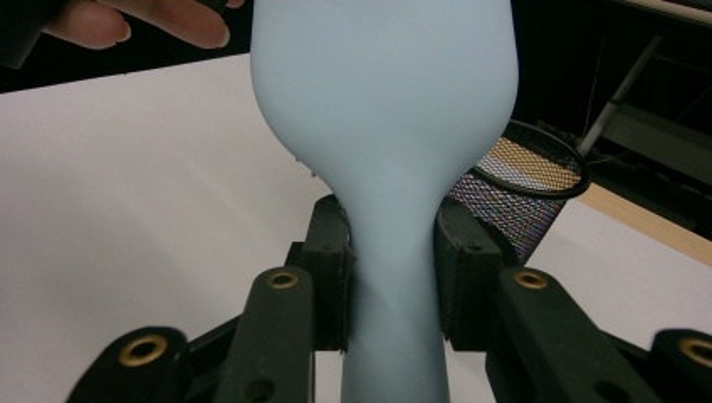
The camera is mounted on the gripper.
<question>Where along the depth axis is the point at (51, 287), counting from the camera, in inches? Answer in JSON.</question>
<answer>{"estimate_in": 8.5}</answer>
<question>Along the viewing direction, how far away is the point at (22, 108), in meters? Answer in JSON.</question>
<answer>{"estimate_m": 0.345}</answer>
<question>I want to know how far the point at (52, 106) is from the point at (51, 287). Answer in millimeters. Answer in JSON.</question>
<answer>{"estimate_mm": 230}</answer>
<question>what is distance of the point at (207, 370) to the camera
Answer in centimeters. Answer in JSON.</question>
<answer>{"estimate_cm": 6.5}</answer>
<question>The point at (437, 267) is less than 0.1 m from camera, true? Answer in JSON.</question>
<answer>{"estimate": true}</answer>
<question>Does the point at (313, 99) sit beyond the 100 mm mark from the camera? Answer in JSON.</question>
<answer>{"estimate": false}</answer>
